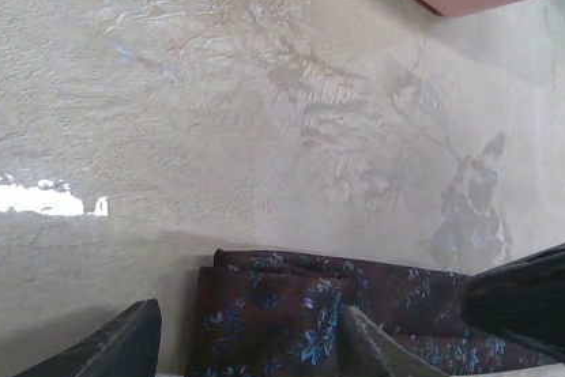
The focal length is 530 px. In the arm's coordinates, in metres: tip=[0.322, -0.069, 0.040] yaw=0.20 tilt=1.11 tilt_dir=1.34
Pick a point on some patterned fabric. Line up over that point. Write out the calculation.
Patterned fabric: pixel (268, 305)
Going straight down, the gripper lands at: (224, 313)
Gap right in the picture ≈ 0.014 m
Gap up in the picture ≈ 0.001 m
Picture right, in the arm's axes = (cos(yaw), sin(yaw)) = (cos(0.20), sin(0.20)) = (0.980, 0.199)
Picture up, in the arm's axes = (-sin(yaw), cos(yaw)) = (-0.199, 0.980)
Move = gap right * picture right + gap up * picture up = 0.014 * (0.980, 0.199) + 0.001 * (-0.199, 0.980) = (0.014, 0.004) m
Goal = tip + move = (0.322, -0.069) + (0.014, 0.004) = (0.336, -0.065) m
Distance to move = sqrt(0.014^2 + 0.004^2) = 0.015 m
Lined up to begin with (within 0.02 m)? 0.015 < 0.02, so yes
